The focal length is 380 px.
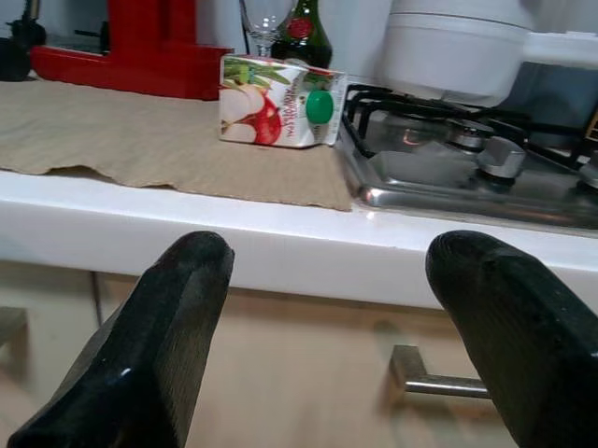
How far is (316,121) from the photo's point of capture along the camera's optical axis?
31.9cm

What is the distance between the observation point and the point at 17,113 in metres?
0.310

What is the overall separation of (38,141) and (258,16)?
39.9cm

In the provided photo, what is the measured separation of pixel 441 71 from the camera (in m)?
0.446

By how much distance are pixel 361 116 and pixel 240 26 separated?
352mm

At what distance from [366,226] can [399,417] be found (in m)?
0.141

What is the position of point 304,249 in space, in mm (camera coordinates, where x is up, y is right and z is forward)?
(-15, 3, 185)

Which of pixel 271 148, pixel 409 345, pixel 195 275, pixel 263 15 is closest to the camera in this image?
pixel 195 275

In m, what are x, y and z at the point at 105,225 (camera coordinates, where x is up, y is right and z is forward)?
(-0.003, -0.093, 0.184)

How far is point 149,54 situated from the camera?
1.513ft

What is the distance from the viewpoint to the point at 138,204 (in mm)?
190

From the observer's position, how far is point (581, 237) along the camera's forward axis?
0.225m

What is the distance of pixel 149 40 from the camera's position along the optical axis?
0.455 metres

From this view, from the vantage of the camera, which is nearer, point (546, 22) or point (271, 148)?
point (271, 148)

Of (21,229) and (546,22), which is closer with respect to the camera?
(21,229)

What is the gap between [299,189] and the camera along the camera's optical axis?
236 mm

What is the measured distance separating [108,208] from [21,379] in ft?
0.509

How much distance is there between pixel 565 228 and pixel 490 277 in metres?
0.197

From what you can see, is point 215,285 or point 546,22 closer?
point 215,285

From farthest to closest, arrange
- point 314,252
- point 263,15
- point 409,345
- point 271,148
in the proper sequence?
point 263,15 → point 271,148 → point 409,345 → point 314,252

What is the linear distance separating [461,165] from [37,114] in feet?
1.124

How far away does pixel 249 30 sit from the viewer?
0.545 metres

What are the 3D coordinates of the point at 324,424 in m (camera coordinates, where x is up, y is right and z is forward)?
(-0.139, 0.019, 0.256)
